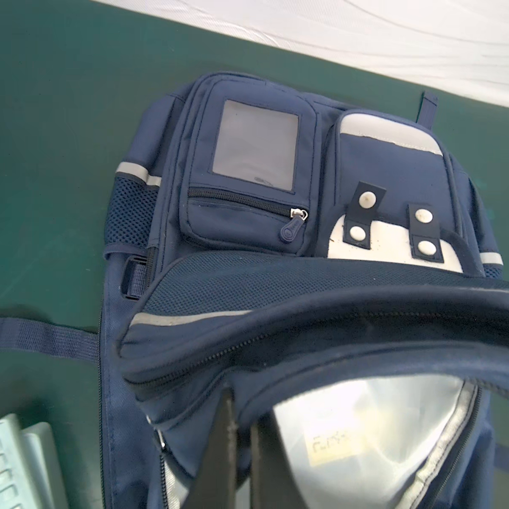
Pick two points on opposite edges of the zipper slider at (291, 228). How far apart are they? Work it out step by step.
True span ≈ 3.3 cm
Edge pixels: (284, 242), (301, 209)
Span in pixels = sqrt((301 - 284)^2 + (242 - 209)^2) = 37 px
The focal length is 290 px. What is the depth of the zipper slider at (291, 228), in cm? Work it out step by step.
Depth = focal length * true span / span in pixels = 290 * 3.3 / 37 = 25.9 cm
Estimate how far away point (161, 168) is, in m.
0.269
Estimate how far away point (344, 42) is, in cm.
37.6
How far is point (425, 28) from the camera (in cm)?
36.4
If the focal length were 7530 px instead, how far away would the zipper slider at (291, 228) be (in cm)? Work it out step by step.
Depth = focal length * true span / span in pixels = 7530 * 3.3 / 37 = 671.6 cm
